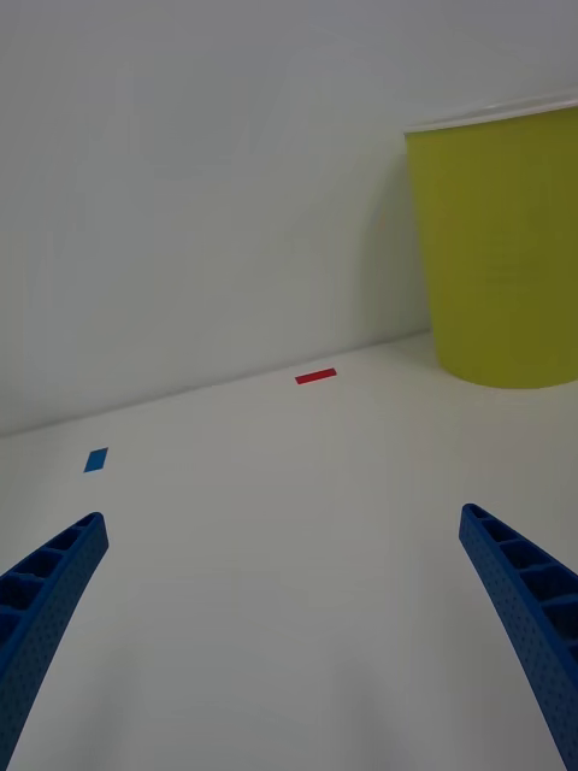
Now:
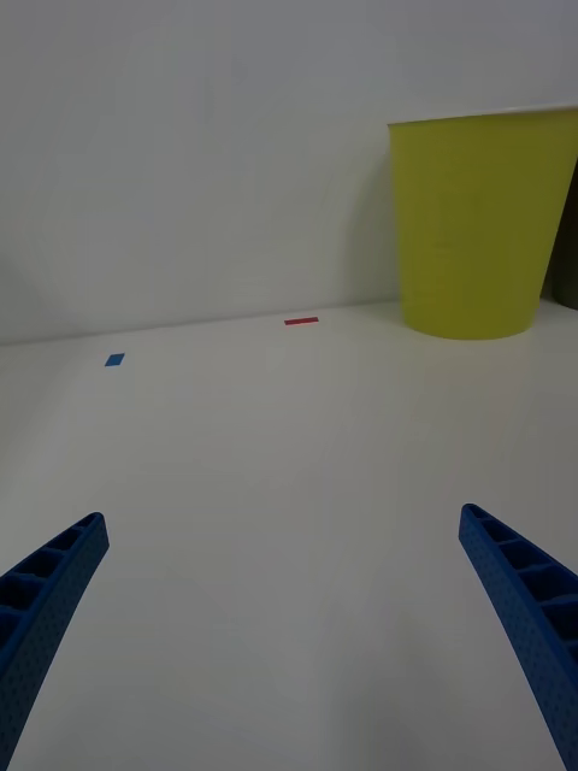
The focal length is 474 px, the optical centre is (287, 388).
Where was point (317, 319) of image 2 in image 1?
[334, 372]
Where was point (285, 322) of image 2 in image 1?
[297, 378]
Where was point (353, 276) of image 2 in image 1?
[370, 313]
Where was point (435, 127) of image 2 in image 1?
[478, 133]
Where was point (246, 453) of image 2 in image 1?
[289, 632]
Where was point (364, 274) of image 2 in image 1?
[382, 308]
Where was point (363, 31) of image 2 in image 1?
[355, 17]
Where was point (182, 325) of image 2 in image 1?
[173, 396]
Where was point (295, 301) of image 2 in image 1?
[304, 350]
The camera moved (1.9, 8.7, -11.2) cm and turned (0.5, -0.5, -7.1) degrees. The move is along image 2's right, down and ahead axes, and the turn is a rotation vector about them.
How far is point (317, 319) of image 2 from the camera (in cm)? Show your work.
In image 1: (334, 372)
Lens distortion: small
Without the rotation = (334, 372) rotated by (-0.5, 0.5, 7.1) degrees = (340, 382)
Parallax in y = 382 - 319 = 63 px
Pixels from centre = 382 - 388 = -6 px
Depth = (focal length · move down - pixels from centre · move ahead) / parallax = (474 · 8.7 - (-6) · (-11.2)) / 63 = (4123.8 - 67.2) / 63 = 4056.6 / 63 = 64.4 cm
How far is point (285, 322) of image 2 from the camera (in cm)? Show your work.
In image 1: (297, 378)
Lens distortion: small
Without the rotation = (297, 378) rotated by (-0.5, 0.5, 7.1) degrees = (302, 384)
Parallax in y = 384 - 322 = 62 px
Pixels from centre = 384 - 388 = -4 px
Depth = (focal length · move down - pixels from centre · move ahead) / parallax = (474 · 8.7 - (-4) · (-11.2)) / 62 = (4123.8 - 44.8) / 62 = 4079 / 62 = 65.8 cm
